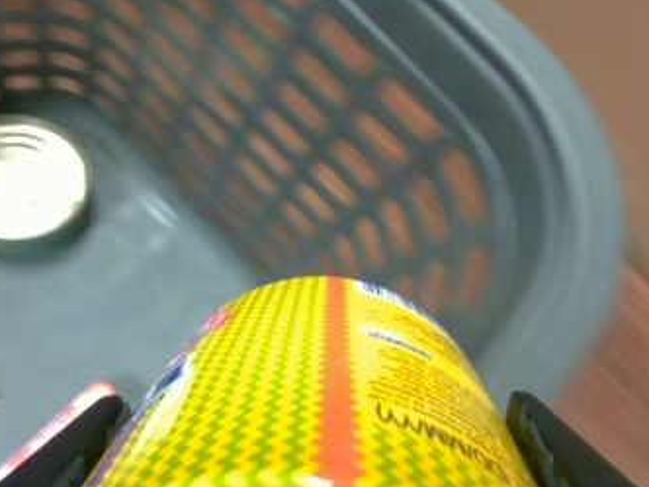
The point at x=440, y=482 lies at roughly 64 millimetres from the camera.
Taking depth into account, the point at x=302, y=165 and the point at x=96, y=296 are 163 millimetres apart.
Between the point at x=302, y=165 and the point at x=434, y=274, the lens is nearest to the point at x=434, y=274.
